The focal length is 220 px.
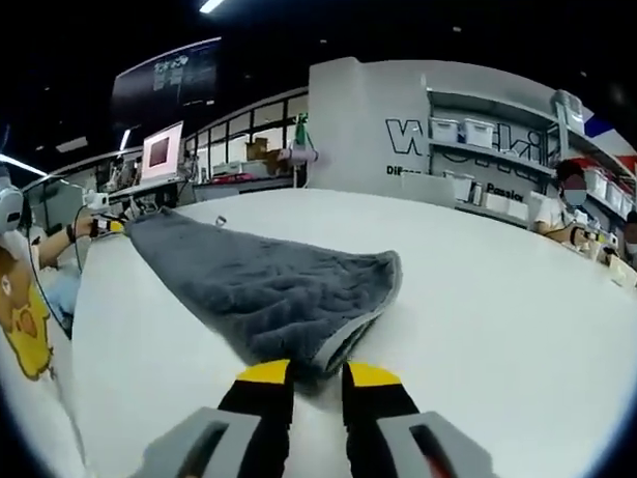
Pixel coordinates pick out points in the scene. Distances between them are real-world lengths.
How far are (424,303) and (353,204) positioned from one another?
60.0 centimetres

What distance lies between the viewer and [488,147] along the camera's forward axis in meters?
1.337

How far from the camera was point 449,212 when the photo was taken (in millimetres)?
791

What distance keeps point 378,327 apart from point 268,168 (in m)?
3.115

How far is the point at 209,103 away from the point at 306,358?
0.929m

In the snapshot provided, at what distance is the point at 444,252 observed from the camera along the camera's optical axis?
13.40 inches

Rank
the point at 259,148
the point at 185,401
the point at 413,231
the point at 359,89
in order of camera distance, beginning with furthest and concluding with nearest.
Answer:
the point at 259,148, the point at 359,89, the point at 413,231, the point at 185,401

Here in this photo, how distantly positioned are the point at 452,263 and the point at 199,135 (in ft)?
23.067

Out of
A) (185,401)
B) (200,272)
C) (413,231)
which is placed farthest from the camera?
(413,231)

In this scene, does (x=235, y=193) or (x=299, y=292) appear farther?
(x=235, y=193)

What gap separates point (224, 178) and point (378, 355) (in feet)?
9.529

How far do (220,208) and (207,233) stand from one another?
0.399m

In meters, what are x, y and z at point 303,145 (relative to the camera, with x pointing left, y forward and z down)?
(0.181, 2.567, -1.178)

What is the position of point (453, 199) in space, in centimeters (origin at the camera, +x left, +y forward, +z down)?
(-99.1, 137.8, -31.3)

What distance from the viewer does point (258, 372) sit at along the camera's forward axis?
0.082 meters

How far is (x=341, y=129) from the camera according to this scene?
2720mm

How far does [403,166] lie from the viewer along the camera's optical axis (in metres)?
2.460

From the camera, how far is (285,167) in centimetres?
303.3

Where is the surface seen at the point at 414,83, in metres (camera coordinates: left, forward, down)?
(-1.191, 2.037, -1.999)

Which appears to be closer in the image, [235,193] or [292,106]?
[235,193]

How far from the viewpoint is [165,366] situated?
0.361ft

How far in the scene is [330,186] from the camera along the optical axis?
304.3cm
